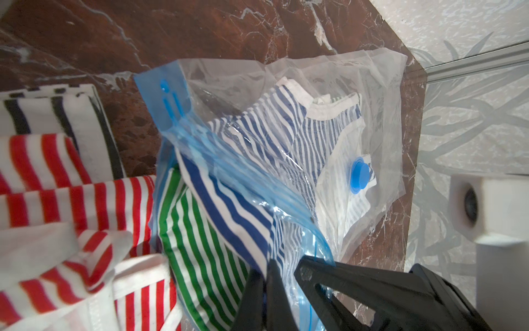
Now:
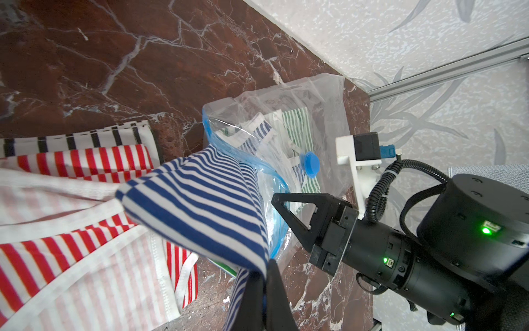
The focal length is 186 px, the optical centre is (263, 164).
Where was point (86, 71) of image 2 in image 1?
out of view
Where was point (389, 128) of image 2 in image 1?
[447, 119]
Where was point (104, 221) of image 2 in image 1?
out of view
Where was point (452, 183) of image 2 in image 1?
moved
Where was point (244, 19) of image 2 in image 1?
out of view
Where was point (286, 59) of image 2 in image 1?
[335, 6]
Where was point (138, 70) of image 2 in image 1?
out of view
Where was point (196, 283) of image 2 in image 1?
out of view
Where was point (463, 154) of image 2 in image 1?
out of view
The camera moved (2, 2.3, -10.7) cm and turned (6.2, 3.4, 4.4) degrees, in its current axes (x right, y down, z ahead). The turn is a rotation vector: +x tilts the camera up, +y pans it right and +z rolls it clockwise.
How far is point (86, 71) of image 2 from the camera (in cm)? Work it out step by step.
Same point in image 1: out of view, so can't triangulate
Depth by eye ≈ 19.4 cm
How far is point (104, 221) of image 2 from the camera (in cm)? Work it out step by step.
Same point in image 1: out of view, so can't triangulate
Depth by eye ≈ 15.6 cm
